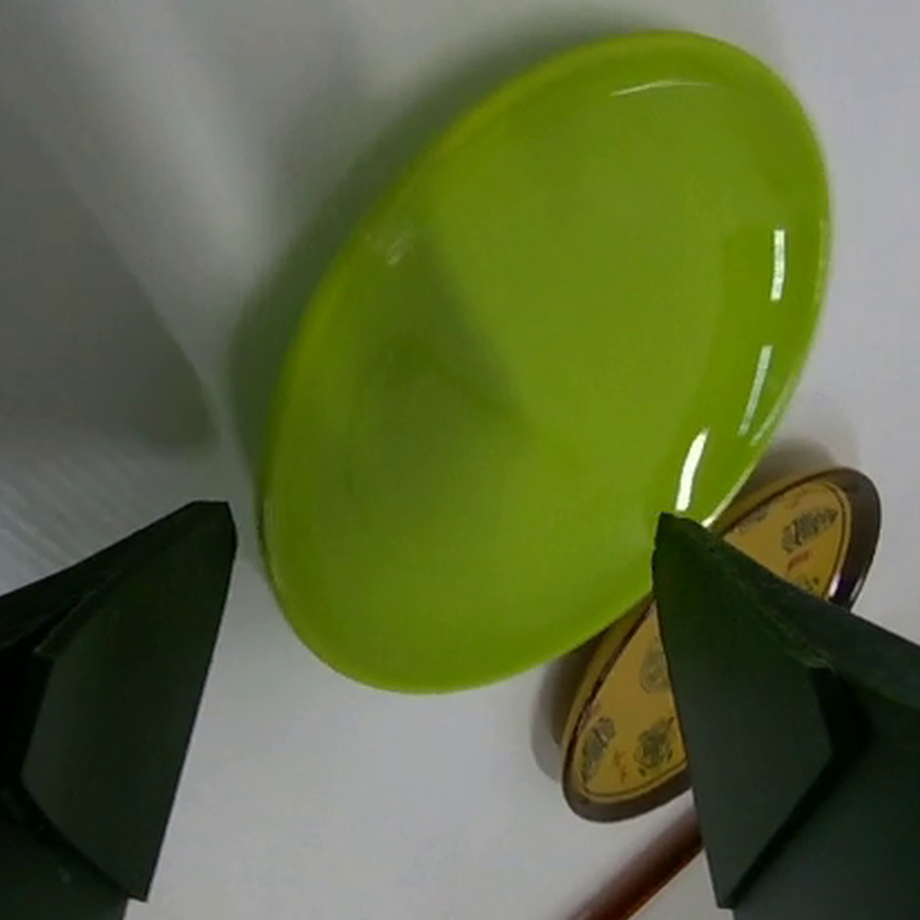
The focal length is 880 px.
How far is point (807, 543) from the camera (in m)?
0.321
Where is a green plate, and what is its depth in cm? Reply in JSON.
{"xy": [537, 356], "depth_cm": 18.4}
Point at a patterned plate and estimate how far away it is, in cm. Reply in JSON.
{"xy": [624, 731], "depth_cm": 31.1}
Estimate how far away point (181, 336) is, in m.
0.142
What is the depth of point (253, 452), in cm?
16.1
